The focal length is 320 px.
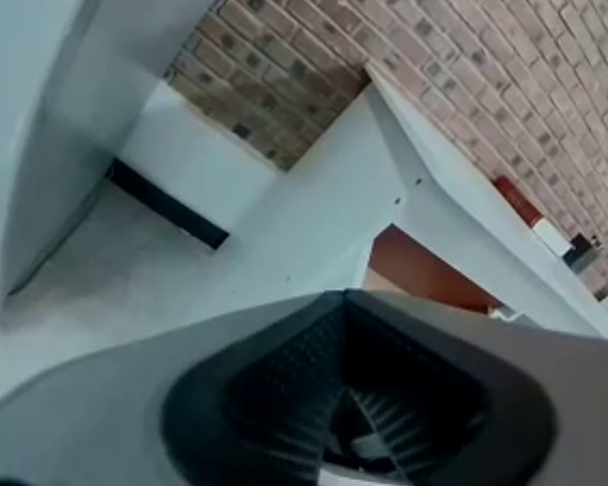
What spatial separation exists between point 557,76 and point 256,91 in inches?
35.54

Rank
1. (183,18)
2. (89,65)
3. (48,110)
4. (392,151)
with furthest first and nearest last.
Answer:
1. (183,18)
2. (392,151)
3. (89,65)
4. (48,110)

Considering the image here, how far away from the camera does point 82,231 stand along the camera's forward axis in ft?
2.578

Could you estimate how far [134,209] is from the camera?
36.73 inches

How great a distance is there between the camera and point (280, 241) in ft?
2.000

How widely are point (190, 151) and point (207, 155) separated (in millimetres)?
50

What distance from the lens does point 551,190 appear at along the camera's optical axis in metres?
0.988

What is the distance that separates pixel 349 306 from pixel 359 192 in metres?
0.351

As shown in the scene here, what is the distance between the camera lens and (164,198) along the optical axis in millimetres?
962

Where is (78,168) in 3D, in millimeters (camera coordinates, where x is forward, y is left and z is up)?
(541, 423, 112)

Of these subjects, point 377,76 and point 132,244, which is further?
point 132,244

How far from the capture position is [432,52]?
696mm

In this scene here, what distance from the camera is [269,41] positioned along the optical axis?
695 mm

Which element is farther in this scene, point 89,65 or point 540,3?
point 540,3

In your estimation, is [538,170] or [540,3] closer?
[540,3]

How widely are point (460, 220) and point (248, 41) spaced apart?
0.667 meters

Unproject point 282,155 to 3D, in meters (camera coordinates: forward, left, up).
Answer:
(0.909, 0.064, 0.245)

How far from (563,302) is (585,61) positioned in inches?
32.68

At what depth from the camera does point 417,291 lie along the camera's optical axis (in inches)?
22.02

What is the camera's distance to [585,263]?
984mm

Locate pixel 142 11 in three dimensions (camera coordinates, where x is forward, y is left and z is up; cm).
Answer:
(29.3, 19.7, 25.1)

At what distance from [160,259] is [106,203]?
0.221m

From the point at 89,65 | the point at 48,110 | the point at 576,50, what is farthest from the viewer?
the point at 576,50
